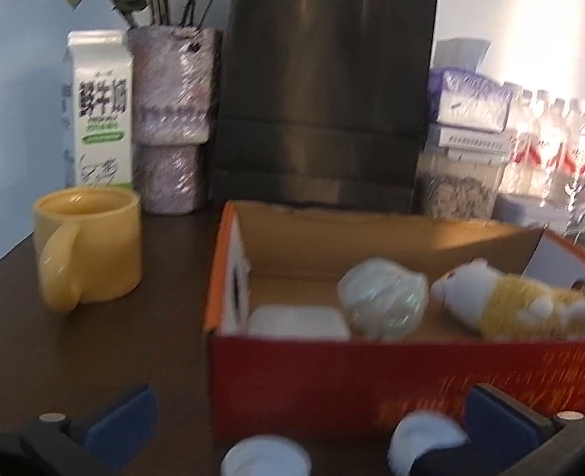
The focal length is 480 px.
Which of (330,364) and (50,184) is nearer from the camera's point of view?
(330,364)

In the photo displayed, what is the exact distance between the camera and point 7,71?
0.643 meters

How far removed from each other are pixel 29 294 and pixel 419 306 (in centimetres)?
32.8

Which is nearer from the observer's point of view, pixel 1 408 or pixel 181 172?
pixel 1 408

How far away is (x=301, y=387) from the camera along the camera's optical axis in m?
0.231

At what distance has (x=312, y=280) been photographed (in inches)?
17.86

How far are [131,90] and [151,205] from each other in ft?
0.508

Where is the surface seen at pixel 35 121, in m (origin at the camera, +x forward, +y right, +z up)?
(0.673, -0.405, 0.188)

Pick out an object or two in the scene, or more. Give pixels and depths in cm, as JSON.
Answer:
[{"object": "yellow-and-white plush toy", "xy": [516, 307], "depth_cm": 32.1}, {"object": "white cap", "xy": [267, 474], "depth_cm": 20.6}, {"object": "wrapped pale ball", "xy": [382, 299], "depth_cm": 33.3}, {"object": "yellow mug", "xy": [89, 249], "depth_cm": 35.9}, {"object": "dark zip case", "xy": [450, 474], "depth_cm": 17.2}, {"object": "red cardboard box", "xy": [446, 388], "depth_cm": 23.9}]

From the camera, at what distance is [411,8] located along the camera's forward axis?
53.6cm

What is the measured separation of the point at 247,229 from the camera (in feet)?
1.439

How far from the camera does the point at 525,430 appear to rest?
9.6 centimetres

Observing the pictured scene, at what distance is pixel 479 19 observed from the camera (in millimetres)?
647

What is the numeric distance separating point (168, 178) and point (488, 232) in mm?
390

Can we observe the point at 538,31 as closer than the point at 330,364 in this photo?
No

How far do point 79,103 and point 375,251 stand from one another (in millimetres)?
361

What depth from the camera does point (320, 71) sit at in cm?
57.0

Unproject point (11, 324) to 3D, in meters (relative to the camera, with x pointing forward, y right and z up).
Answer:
(0.334, -0.224, -0.065)
